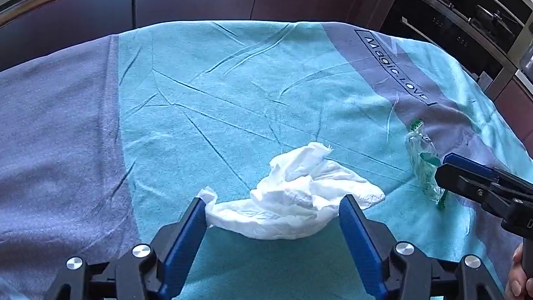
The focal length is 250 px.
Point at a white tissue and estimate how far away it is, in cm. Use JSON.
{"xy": [295, 202], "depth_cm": 11.9}
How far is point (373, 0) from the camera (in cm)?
120.2
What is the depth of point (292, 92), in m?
0.225
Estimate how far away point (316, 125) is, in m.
0.206
